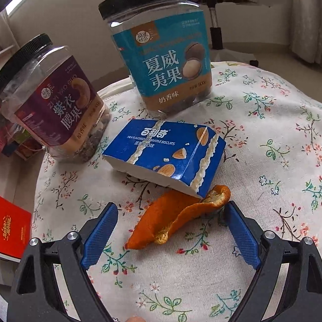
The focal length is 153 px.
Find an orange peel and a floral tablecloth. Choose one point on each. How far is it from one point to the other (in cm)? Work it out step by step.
Orange peel: at (174, 218), depth ≈ 10.5 cm
Floral tablecloth: at (285, 148), depth ≈ 12.3 cm
Gap across the image ≈ 12.7 cm
Depth gap = 12.3 - 10.5 = 1.8 cm
Total distance = √(gap across the image² + depth gap²) = √(12.7² + 1.8²) = 12.8 cm
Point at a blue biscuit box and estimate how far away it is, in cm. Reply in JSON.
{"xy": [166, 153], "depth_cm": 11.5}
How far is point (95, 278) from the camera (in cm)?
10.0
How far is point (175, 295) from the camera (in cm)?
8.4
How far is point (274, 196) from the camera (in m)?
0.108
